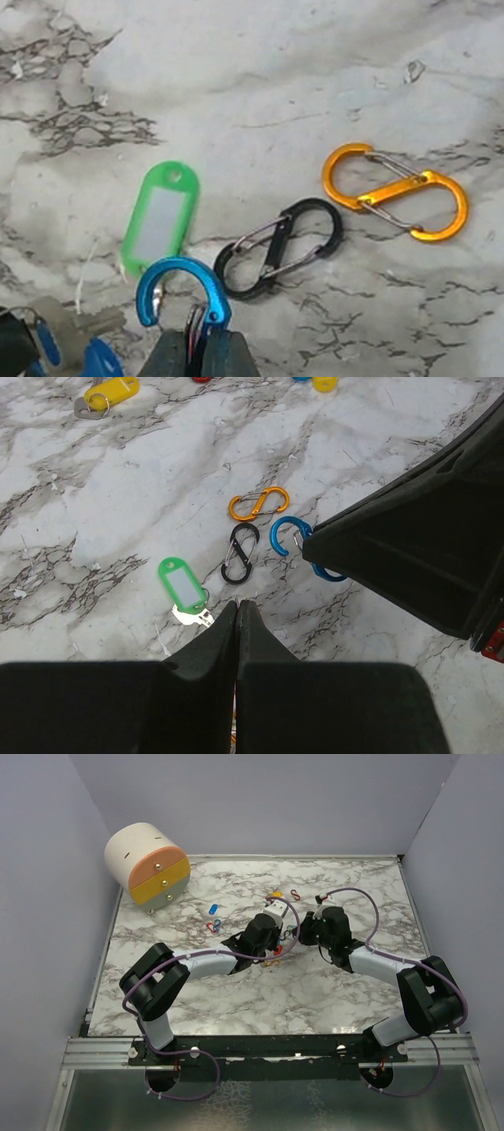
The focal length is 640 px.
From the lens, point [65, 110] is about 289 mm away.
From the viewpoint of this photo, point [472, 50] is 224 mm away.
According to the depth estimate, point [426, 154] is 221 mm from the camera.
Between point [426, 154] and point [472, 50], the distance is 38 mm.
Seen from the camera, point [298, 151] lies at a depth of 239 mm.
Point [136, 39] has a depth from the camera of 282 mm.
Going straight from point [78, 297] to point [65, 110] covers 85 mm.
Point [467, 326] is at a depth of 201 mm.
